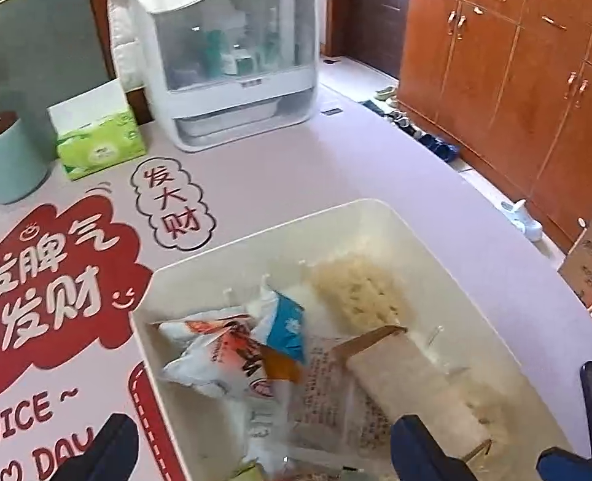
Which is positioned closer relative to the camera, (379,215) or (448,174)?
(379,215)

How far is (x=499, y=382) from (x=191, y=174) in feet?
1.481

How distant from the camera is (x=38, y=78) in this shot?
1.643ft

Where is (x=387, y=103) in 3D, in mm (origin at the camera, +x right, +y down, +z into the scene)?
(611, -927, 2355)

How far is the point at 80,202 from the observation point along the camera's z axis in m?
0.480

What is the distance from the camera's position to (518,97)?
4.823 feet

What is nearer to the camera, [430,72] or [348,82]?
[430,72]

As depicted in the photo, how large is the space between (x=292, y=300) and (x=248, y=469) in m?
0.156

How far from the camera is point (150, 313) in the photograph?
0.942ft

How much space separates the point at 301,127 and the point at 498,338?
46.8cm

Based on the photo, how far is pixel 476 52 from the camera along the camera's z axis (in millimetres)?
1561

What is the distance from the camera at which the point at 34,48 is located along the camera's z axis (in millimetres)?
461

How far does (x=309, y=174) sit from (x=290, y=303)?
24.1 cm

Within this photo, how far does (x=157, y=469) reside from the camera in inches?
9.70

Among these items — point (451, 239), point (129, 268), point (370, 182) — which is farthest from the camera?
point (370, 182)

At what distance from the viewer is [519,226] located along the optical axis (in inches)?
59.28

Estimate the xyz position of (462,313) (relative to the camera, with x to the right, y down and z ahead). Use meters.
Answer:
(0.136, 0.053, 0.282)

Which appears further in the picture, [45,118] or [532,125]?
[532,125]

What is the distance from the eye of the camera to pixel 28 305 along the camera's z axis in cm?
35.4

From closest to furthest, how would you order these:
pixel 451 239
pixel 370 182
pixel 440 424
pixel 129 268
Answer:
pixel 440 424, pixel 129 268, pixel 451 239, pixel 370 182

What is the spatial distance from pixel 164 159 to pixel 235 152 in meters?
0.108

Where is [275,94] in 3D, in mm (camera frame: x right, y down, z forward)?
(-26, -219, 536)

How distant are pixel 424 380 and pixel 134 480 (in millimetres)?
240
